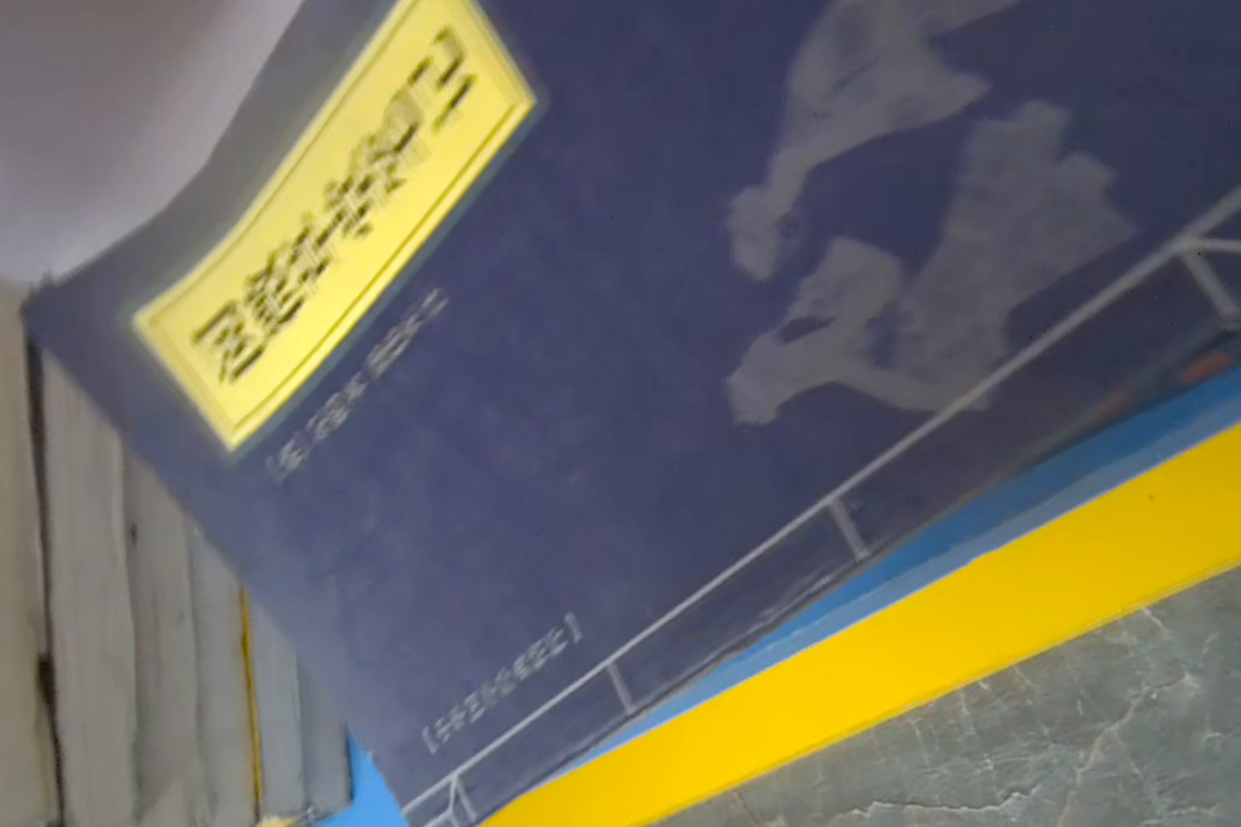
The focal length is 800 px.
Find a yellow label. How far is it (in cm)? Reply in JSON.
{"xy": [431, 100], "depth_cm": 14.4}
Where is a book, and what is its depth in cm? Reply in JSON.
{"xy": [748, 180], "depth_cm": 12.0}
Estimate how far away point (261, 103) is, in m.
0.159
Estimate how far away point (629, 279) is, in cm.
13.2
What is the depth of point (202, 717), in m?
0.208
